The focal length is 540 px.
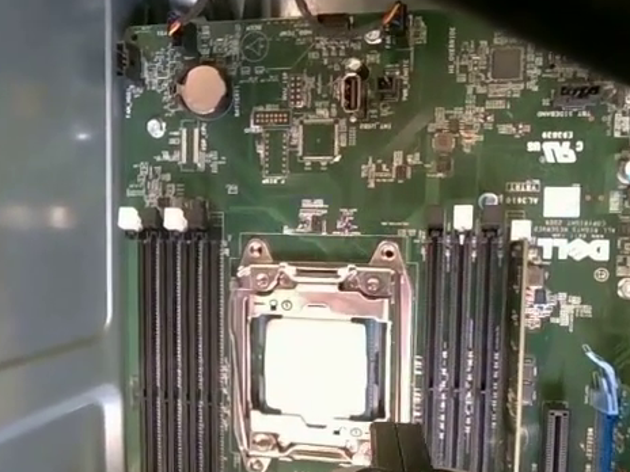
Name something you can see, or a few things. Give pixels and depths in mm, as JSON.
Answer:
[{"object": "green motherboard", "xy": [368, 148], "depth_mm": 218}, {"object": "metal-framed socket", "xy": [247, 353], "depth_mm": 224}, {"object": "cpu", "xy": [315, 369], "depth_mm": 216}]

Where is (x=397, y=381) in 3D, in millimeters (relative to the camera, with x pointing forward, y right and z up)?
(211, 33, -59)

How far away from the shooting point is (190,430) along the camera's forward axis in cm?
23.5

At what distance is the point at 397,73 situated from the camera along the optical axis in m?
0.22

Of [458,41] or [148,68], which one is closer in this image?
[458,41]

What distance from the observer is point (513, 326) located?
200mm

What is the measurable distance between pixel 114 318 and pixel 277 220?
8.5 centimetres

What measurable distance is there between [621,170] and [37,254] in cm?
21.7

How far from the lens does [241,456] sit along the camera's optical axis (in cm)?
23.1

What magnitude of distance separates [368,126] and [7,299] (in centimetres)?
14.5

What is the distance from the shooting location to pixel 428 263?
20.9 centimetres

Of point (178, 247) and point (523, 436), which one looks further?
point (178, 247)

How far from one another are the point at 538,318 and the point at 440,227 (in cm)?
5.2

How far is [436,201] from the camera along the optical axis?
0.695 feet

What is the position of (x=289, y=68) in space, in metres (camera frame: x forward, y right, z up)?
(0.226, -0.010, 0.068)

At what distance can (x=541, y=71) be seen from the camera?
20.2 cm

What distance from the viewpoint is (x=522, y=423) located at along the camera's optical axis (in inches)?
7.98
